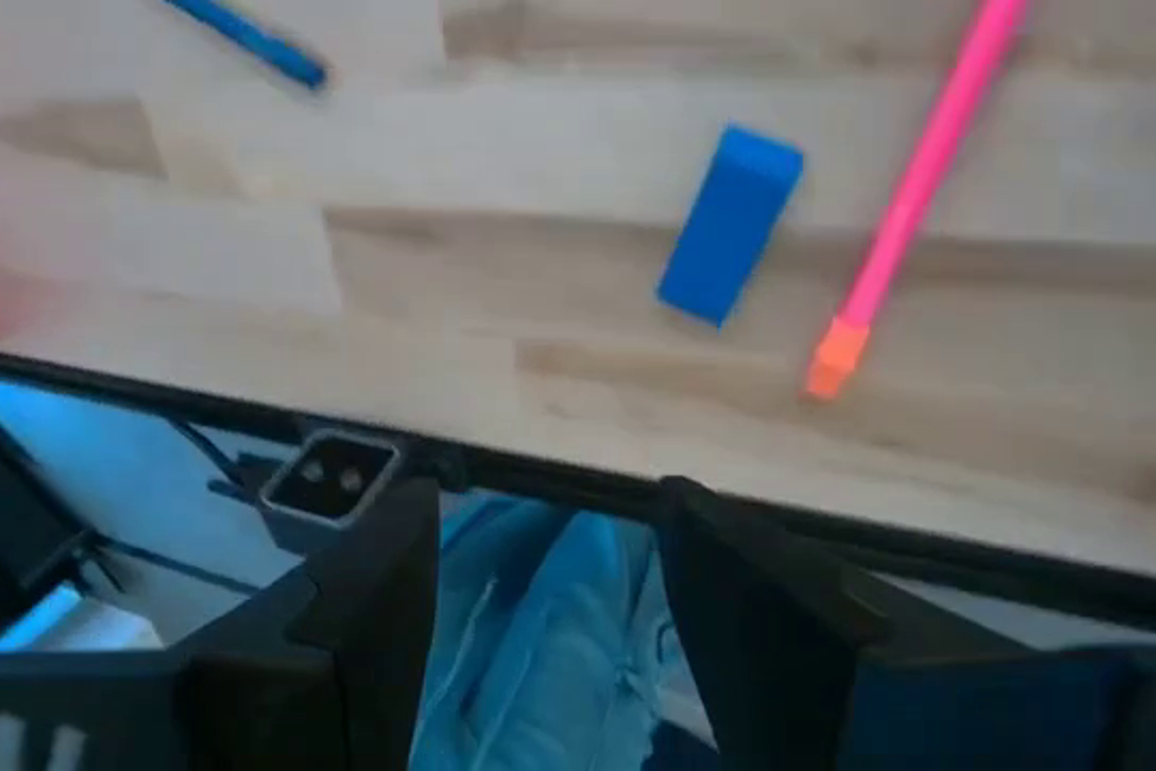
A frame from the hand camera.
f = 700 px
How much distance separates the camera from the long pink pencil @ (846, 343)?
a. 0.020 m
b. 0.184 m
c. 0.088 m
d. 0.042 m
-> b
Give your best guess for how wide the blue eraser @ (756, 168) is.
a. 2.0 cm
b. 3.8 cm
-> a
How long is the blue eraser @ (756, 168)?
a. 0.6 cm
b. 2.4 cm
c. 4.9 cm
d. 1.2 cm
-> c
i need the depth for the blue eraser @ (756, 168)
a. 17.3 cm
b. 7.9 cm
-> a
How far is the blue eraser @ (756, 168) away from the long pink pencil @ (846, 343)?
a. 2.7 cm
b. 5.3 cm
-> b
